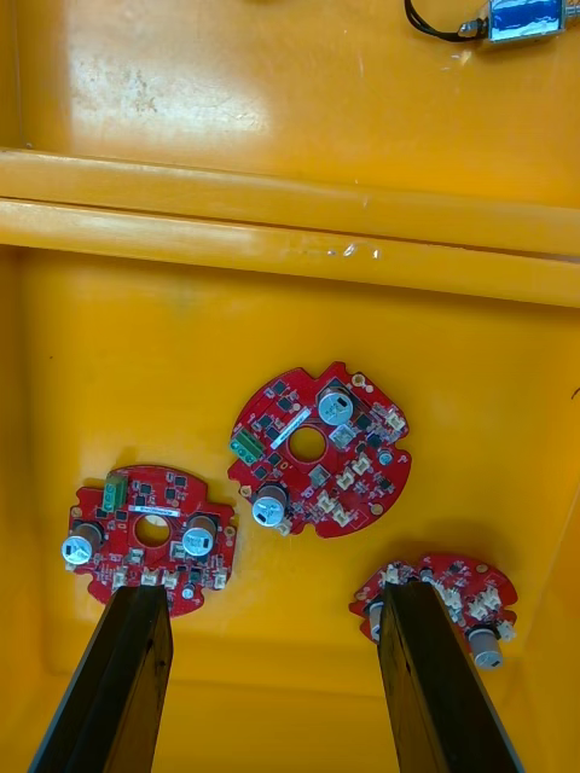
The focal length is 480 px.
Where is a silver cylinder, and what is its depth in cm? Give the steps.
Pixel: (486, 650)
Opposite edges: (473, 652), (498, 644)
Span in the image = √((498 − 473)² + (652 − 644)²) = 26 px
Real span ≈ 1.5 cm
Depth = focal length × real span ÷ span in the image = 480 × 1.5 ÷ 26 = 27.7 cm
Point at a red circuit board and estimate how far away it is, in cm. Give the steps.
Pixel: (175, 498)
Opposite edges: (69, 522), (233, 554)
Span in the image = √((233 − 69)² + (554 − 522)²) = 167 px
Real span ≈ 9.2 cm
Depth = focal length × real span ÷ span in the image = 480 × 9.2 ÷ 167 = 26.4 cm
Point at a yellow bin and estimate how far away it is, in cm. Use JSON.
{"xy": [438, 226], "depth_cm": 15.8}
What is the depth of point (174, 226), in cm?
16.0
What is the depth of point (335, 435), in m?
0.241
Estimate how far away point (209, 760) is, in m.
0.279
